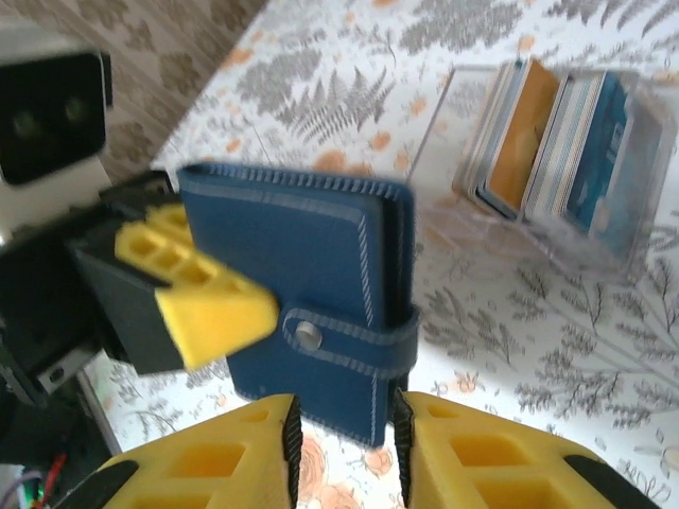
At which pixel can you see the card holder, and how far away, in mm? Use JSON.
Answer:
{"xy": [288, 266], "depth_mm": 132}

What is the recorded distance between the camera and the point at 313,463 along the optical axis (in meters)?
0.267

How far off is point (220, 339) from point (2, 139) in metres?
0.093

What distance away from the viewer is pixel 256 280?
14.3cm

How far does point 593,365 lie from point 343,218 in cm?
17.3

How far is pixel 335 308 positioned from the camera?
13.0 cm

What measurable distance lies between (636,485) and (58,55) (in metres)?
0.279

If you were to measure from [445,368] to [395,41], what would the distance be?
0.335 meters

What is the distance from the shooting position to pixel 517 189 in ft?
0.701

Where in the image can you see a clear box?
(637, 212)

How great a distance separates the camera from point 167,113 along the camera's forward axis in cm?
69.6

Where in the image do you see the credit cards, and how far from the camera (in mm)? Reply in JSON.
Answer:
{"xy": [552, 139], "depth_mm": 213}

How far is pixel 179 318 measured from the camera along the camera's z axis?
13.6 cm

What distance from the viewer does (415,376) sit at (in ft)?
0.843

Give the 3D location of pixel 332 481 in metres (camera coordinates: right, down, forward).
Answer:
(-0.006, 0.141, 0.255)

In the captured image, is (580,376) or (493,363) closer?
(580,376)

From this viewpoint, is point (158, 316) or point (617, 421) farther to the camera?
point (617, 421)

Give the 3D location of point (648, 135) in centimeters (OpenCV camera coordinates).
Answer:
(17.0, -6.6, 22.7)

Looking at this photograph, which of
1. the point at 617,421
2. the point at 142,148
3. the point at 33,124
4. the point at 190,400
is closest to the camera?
the point at 33,124

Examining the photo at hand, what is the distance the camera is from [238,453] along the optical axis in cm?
6.9
